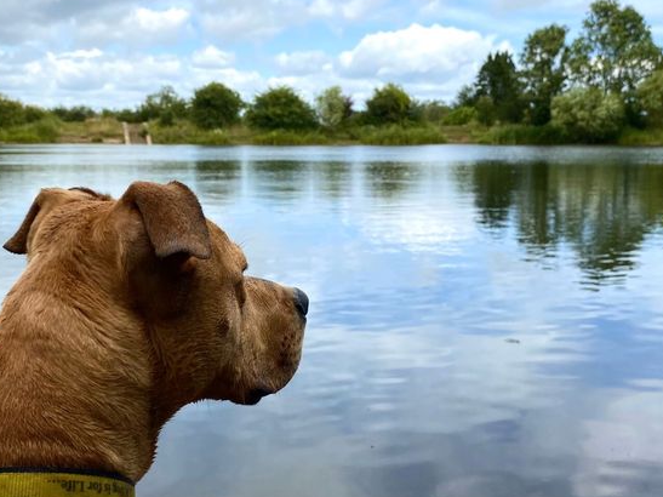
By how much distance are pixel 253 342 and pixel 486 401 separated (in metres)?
4.61

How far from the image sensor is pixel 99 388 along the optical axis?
2.21 metres

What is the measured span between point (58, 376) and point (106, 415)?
7.0 inches

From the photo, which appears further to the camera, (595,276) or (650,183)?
(650,183)

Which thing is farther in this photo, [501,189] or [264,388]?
[501,189]

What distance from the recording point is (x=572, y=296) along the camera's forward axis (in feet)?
35.8

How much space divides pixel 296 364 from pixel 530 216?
17.1 metres

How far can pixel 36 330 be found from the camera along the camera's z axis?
2.15 meters

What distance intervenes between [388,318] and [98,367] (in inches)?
304

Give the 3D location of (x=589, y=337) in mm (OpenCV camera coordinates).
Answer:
(2831, 978, 8984)

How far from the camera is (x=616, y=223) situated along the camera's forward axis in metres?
18.1

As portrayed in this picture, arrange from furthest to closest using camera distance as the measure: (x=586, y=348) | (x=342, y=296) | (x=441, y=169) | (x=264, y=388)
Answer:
(x=441, y=169) → (x=342, y=296) → (x=586, y=348) → (x=264, y=388)

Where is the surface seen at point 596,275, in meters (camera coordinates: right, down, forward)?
(3.98, 0.41, 12.28)

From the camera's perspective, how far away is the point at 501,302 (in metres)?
10.7

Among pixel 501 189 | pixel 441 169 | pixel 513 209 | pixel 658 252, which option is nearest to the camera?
pixel 658 252

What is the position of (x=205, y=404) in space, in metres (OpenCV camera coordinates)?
(-1.10, 1.35, 7.04)

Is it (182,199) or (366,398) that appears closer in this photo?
(182,199)

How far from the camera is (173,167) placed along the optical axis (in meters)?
39.1

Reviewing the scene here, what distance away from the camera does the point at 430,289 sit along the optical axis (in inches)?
452

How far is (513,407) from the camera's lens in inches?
273

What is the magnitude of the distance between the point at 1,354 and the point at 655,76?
283 ft

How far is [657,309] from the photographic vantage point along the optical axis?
10144mm

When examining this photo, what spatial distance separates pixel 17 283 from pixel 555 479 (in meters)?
4.40
